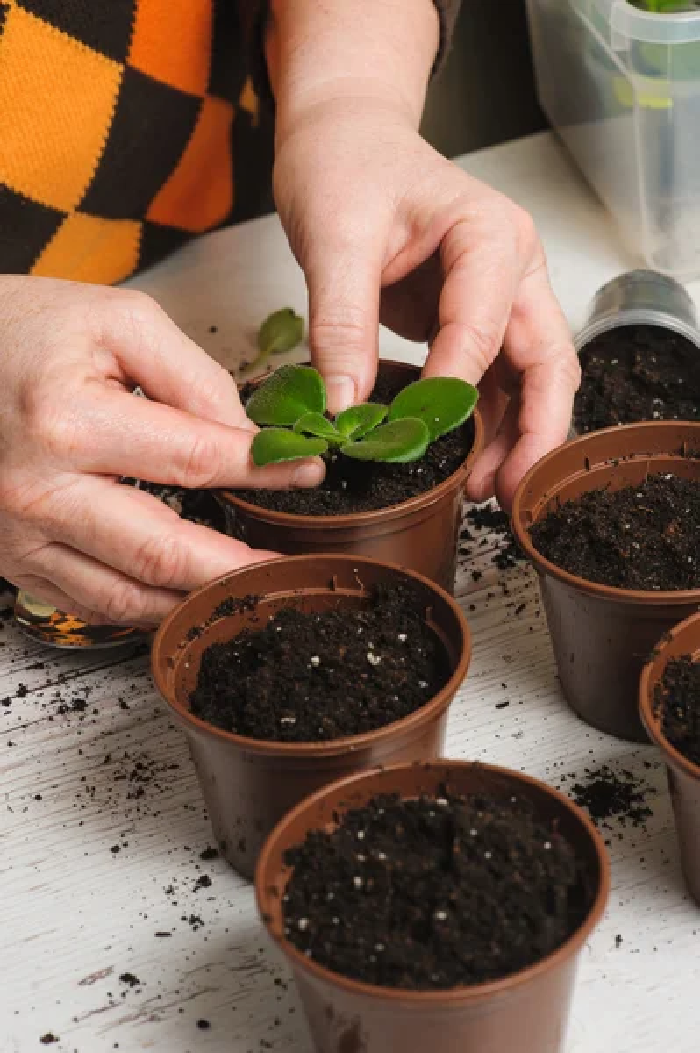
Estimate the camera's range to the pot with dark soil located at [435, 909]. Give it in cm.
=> 54.3 cm
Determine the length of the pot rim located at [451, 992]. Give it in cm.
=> 8.7 cm
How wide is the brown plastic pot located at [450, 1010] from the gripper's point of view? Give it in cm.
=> 9.0 cm
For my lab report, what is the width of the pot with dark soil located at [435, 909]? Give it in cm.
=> 9.1 cm
